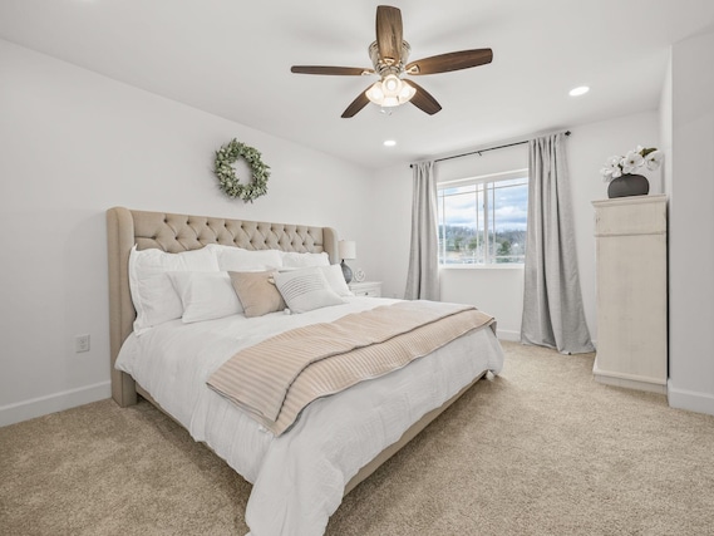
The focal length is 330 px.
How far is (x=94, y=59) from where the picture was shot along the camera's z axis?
240 centimetres

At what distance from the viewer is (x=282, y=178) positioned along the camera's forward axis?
3.87 meters

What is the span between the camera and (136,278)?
248 cm

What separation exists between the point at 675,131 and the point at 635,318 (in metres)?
1.34

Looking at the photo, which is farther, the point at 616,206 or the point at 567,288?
the point at 567,288

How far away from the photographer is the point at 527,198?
3.84 m

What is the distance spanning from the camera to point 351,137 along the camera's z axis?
3.83 metres

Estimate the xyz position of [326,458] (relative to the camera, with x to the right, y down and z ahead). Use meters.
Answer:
(-0.10, 0.68, 1.18)

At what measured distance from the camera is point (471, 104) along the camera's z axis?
3006 millimetres

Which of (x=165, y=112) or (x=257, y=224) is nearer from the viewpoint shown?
(x=165, y=112)

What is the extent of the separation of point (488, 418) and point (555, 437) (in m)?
0.38

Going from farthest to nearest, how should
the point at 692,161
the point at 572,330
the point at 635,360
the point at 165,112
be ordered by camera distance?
the point at 572,330 > the point at 165,112 > the point at 635,360 > the point at 692,161

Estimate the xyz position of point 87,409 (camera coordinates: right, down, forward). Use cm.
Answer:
(-190, 100, 242)

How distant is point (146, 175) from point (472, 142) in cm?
346

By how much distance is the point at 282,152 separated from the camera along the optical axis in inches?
152

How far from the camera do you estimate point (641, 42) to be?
2128 millimetres

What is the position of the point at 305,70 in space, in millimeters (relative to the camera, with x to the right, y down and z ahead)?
(-306, -1186, 2003)

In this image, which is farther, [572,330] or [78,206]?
[572,330]

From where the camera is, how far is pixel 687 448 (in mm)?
1694

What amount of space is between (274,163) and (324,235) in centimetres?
102

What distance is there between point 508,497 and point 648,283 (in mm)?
2015

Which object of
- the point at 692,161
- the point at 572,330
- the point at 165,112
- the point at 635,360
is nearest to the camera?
the point at 692,161

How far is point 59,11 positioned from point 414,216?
3760 millimetres
